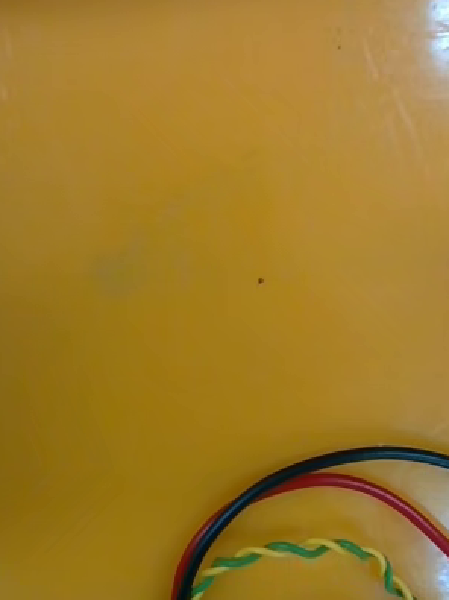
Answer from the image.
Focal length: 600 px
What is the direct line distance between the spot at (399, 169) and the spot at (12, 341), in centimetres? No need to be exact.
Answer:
~6 cm.
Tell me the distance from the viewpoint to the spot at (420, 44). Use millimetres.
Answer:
~80 mm.
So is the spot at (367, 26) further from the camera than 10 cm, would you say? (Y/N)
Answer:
N.
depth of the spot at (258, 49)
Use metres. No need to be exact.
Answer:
~0.08 m.
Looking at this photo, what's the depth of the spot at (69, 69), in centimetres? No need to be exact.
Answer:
~8 cm.
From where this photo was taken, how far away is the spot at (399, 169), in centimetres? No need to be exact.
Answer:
~8 cm.
